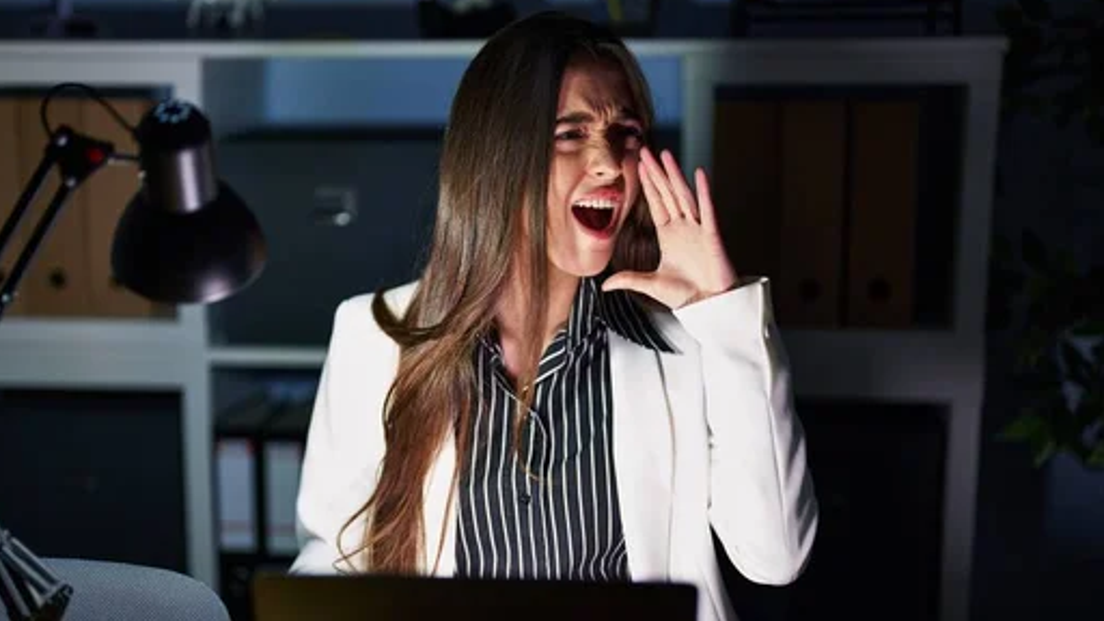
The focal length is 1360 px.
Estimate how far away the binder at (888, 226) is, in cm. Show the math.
Endpoints: (887, 98), (878, 327)
Actual span ~ 38.6 cm
Span in the image = sqrt((887 - 878)**2 + (327 - 98)**2) = 229 px
Depth = focal length * actual span / span in the image = 1360 * 38.6 / 229 = 229.2 cm
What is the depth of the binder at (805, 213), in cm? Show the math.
Endpoints: (816, 98), (806, 326)
Actual span ~ 38.4 cm
Span in the image = sqrt((816 - 806)**2 + (326 - 98)**2) = 228 px
Depth = focal length * actual span / span in the image = 1360 * 38.4 / 228 = 229.1 cm
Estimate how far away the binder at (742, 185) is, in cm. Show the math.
Endpoints: (746, 95), (746, 276)
Actual span ~ 30.5 cm
Span in the image = 276 - 95 = 181 px
Depth = focal length * actual span / span in the image = 1360 * 30.5 / 181 = 229.2 cm
